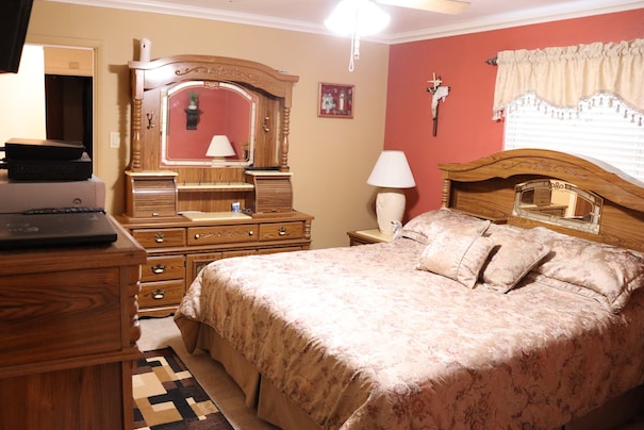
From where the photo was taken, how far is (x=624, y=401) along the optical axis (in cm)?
293

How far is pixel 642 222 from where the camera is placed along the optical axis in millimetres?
3242

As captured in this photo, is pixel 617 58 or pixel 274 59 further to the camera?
pixel 274 59

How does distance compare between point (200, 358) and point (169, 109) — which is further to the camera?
point (169, 109)

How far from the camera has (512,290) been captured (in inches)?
123

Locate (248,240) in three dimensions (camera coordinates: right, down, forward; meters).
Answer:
(-0.58, 0.20, 4.46)

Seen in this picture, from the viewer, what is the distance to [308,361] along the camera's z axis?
94.4 inches

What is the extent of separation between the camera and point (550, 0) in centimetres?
356

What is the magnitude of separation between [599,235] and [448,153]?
156 cm

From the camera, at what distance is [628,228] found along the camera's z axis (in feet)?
10.9

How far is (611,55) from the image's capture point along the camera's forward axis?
344 centimetres

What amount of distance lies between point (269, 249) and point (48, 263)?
3.51 meters

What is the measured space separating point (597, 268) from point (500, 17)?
2043 mm

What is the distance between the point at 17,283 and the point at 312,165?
4.12m

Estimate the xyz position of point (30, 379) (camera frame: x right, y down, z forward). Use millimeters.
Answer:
(-580, 327, 1125)

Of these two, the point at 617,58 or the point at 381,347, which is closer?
the point at 381,347

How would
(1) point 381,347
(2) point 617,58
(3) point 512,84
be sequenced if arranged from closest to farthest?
(1) point 381,347 < (2) point 617,58 < (3) point 512,84

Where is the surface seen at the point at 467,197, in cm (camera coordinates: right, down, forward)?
(112, -13, 438)

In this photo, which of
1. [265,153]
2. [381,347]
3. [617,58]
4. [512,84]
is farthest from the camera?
[265,153]

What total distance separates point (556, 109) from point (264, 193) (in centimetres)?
224

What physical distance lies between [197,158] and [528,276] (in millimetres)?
2692

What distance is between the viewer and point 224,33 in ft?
14.8

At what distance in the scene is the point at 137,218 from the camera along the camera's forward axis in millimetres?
4102
